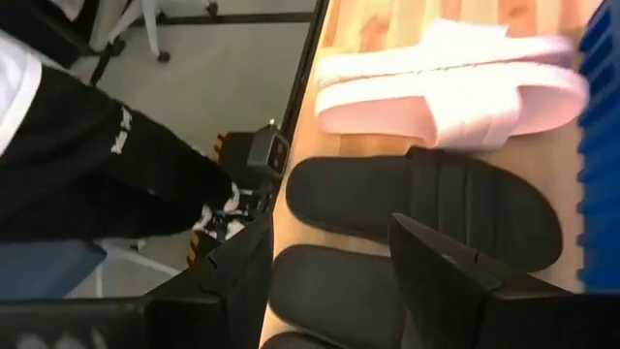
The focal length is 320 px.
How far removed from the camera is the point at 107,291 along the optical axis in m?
1.295

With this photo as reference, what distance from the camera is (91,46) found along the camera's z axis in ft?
6.517

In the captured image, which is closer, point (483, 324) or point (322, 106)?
point (483, 324)

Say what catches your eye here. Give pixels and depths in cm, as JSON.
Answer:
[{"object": "black slide", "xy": [329, 296], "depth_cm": 30.8}]

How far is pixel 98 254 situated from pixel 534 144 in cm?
101.2

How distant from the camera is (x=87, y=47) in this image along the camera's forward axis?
1966 millimetres

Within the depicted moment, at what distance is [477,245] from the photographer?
27.2 cm

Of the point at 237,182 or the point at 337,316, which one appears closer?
the point at 337,316

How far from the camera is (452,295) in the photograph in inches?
2.81

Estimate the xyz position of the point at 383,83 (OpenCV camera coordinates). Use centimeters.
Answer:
(7.5, -9.1, 31.5)

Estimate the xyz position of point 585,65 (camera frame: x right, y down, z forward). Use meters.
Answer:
(0.299, -0.118, 0.337)

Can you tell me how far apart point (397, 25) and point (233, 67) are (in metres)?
1.359

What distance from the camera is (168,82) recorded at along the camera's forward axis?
1.745 metres

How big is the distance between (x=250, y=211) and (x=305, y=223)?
927mm

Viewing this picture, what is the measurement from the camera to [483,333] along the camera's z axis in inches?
2.42

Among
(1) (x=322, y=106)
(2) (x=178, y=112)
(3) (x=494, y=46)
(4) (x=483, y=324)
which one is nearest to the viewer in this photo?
(4) (x=483, y=324)

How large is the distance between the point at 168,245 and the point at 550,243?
135.4 cm

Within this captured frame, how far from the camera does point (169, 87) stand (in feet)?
5.676
